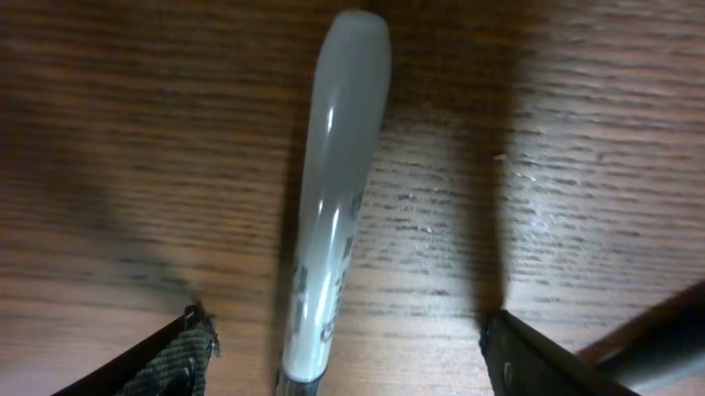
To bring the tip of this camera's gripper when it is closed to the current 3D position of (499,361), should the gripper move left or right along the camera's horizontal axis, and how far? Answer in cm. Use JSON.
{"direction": "right", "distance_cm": 3.7}

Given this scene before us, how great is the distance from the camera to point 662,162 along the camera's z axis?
2.62 inches

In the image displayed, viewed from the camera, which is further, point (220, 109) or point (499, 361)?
point (499, 361)

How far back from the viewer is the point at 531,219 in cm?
7.5

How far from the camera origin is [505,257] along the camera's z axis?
3.24 inches

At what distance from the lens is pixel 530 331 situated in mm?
78

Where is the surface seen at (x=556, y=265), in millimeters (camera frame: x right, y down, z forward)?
(49, 16, 84)

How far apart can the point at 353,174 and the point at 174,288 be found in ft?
0.200

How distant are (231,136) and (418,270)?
2.02 inches

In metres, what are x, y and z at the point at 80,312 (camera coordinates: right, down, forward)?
(-0.074, 0.032, 0.098)

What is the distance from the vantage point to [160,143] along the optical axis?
0.066 meters

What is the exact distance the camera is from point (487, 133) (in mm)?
64

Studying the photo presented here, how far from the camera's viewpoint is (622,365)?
102mm

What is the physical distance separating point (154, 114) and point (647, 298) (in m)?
0.121

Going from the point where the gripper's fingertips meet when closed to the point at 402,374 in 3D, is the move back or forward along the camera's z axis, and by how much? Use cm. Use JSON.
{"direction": "forward", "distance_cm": 2.1}

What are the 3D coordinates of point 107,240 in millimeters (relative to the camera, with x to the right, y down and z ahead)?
(-55, 10, 81)

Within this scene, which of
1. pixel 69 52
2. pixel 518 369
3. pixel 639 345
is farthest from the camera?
pixel 639 345

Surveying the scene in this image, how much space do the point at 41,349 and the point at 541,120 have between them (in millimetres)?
150

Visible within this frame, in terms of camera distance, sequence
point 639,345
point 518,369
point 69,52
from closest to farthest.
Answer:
point 69,52 → point 518,369 → point 639,345

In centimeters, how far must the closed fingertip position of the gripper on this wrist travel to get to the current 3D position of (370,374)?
3.2

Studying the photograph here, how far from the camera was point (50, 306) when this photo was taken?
96 mm

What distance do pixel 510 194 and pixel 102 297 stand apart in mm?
103

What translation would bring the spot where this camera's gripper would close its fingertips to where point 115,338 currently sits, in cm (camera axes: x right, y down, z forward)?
(-6.9, 0.7, 1.0)

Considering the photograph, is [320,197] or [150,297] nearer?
[320,197]

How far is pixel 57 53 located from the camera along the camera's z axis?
0.056 metres

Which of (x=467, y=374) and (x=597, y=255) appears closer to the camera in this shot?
(x=597, y=255)

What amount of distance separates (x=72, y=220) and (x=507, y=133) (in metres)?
0.091
